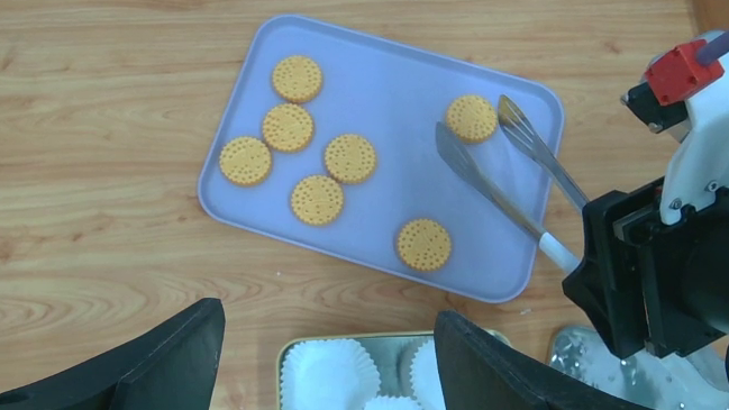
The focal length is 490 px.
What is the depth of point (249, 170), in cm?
44.4
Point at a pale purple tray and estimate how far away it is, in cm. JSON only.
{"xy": [395, 82], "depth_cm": 47.4}
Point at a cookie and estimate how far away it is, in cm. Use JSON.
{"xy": [349, 152], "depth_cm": 44.8}
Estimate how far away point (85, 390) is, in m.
0.079
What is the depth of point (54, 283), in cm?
43.0
